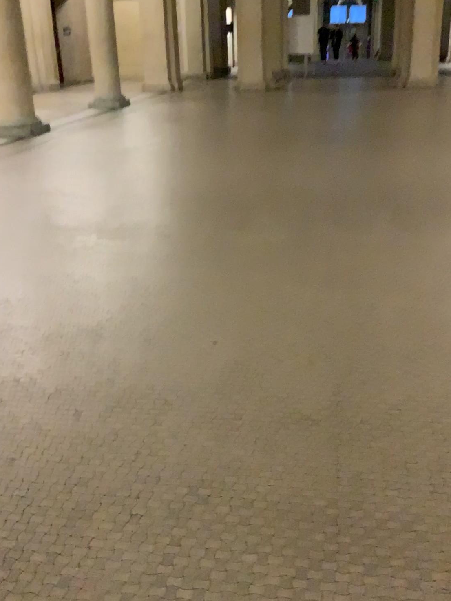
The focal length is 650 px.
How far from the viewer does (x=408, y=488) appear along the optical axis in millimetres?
2158

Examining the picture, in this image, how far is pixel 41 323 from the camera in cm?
350

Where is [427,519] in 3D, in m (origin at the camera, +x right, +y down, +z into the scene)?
(0.63, 0.69, 2.02)

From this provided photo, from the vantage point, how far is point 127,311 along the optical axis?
142 inches

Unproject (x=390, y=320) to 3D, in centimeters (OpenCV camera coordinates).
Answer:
(87, 11, 338)

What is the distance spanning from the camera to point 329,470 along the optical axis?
226 cm

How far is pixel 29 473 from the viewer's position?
7.58 feet

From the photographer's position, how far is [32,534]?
203cm

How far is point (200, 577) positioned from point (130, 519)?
0.34 m

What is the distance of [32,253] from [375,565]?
3.39 meters

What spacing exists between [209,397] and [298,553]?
94 cm

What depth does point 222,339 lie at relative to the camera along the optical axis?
3253 millimetres

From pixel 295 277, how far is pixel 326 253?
0.49m

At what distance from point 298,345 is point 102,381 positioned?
0.95 meters

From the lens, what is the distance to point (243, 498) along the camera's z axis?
215 centimetres

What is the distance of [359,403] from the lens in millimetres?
2654

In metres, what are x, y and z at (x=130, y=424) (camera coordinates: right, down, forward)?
(-0.37, 0.49, 2.57)
